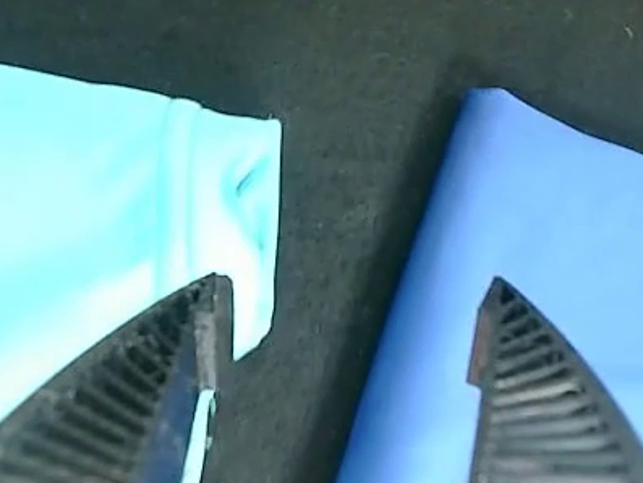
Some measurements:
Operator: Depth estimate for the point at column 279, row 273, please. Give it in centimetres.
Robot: approximately 20.3 centimetres
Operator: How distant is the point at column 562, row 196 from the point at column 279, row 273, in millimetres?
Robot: approximately 76 millimetres
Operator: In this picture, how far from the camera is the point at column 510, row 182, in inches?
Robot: approximately 7.6 inches
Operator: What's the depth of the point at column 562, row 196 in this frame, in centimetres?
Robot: approximately 19.6 centimetres
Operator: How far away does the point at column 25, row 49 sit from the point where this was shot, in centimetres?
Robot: approximately 18.2 centimetres
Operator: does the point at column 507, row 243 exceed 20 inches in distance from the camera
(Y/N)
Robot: N
